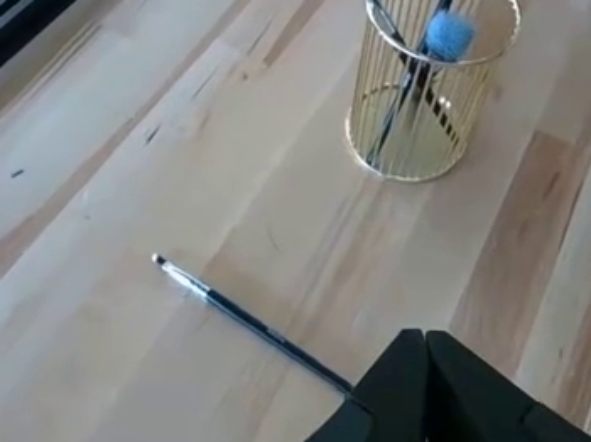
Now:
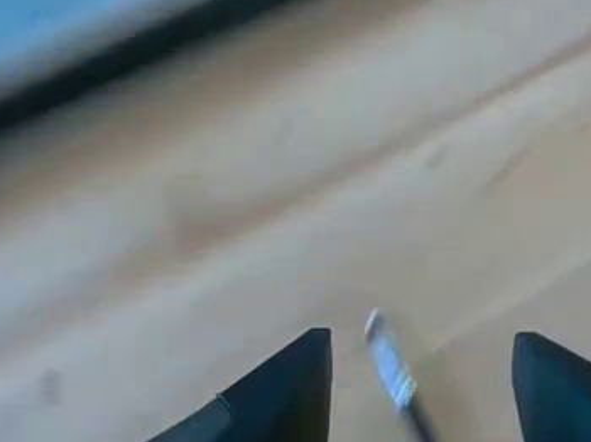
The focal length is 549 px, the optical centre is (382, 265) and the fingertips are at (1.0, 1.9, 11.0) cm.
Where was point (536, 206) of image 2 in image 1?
[238, 132]
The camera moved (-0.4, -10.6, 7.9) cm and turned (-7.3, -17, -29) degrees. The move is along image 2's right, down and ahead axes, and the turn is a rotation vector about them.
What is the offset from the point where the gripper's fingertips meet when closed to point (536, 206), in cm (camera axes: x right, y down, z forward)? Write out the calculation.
Match in image 1: (238, 132)
Lens distortion: small
Without the rotation = (238, 132) rotated by (7.3, 17, 29) degrees = (497, 45)
Shift in y = 45 - 206 = -161 px
Pixels from centre = 45 - 265 = -220 px
Depth = (focal length * move down - pixels from centre * move ahead) / shift = (549 * (-10.6) - (-220) * 7.9) / (-161) = (-5819.4 - (-1738)) / (-161) = -4081.4 / (-161) = 25.4 cm
Right of the camera = (x - centre x) * depth / focal length = (536 - 382) * 25.4 / 549 = 7.1 cm
Down from the camera = (y - centre y) * depth / focal length = (206 - 265) * 25.4 / 549 = -2.7 cm
From the fingertips = (right, down, depth) - fingertips = (7.1, -2.7, 25.4) - (1.0, 1.9, 11.0) = (6.1, -4.6, 14.4) cm
Between the fingers? no
